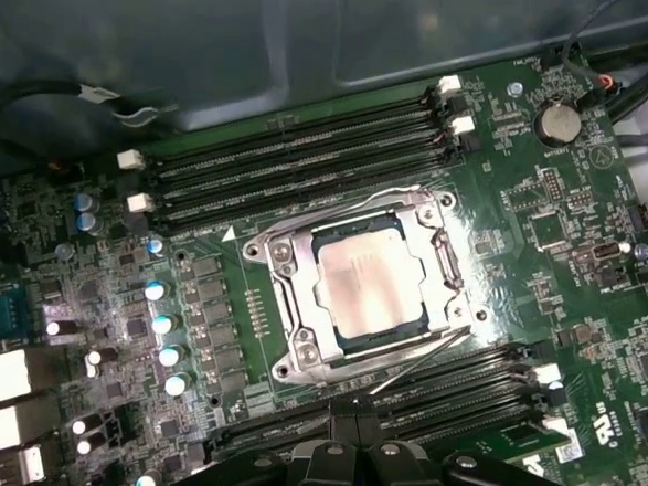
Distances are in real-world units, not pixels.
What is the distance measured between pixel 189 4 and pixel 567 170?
0.608ft

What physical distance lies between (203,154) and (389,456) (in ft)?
0.501

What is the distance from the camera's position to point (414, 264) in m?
0.198

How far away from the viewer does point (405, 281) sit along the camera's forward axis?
0.640 ft

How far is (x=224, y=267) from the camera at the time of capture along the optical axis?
0.655 ft

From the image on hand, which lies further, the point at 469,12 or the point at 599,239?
the point at 599,239

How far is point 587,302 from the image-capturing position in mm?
206

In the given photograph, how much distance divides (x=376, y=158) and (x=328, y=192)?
0.029 meters

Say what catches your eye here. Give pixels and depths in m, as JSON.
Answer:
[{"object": "closed cover", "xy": [358, 284], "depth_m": 0.194}]

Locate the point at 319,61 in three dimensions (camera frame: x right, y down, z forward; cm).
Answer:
(-0.2, -7.6, 18.4)

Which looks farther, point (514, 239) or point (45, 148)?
point (514, 239)

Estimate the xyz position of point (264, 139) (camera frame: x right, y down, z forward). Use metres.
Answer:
(-0.028, -0.048, 0.207)

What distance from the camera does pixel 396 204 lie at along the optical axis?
0.671 ft

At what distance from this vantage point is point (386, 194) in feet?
0.677

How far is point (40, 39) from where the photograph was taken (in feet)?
0.438

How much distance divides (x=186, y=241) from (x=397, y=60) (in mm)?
127

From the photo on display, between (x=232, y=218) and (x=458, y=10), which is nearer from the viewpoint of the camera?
(x=458, y=10)

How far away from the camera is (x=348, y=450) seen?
10.7 centimetres
